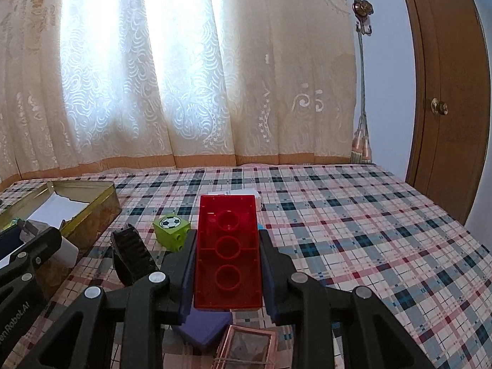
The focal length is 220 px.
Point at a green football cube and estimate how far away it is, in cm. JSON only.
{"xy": [172, 231], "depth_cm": 24.5}
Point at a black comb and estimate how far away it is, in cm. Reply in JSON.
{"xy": [133, 256], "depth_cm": 18.6}
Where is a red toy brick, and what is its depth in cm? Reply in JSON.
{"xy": [228, 251], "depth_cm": 10.8}
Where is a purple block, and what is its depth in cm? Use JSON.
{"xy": [206, 327], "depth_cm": 14.0}
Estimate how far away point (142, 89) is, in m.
0.431
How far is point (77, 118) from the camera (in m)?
0.451
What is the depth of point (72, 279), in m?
0.195
